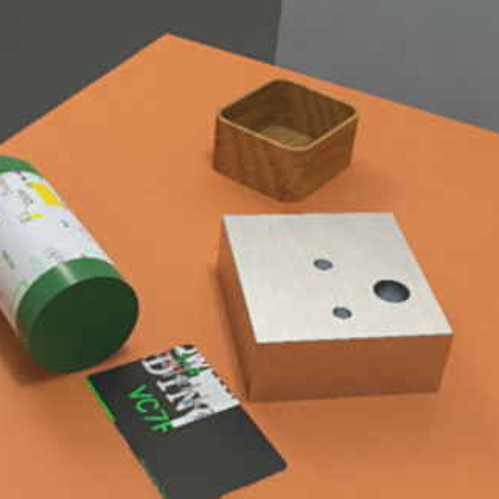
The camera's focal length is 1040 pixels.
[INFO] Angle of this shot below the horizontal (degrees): 36 degrees
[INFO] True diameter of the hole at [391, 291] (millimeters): 18 mm
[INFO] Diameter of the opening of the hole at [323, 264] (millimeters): 9 mm
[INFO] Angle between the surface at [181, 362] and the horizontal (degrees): 0 degrees
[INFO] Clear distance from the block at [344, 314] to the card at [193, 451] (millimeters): 4 mm
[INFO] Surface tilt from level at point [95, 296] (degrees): 90 degrees
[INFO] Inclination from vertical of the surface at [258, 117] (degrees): 0 degrees
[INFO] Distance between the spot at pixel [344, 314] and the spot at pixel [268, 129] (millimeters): 221 mm
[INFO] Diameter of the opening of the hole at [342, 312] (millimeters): 9 mm
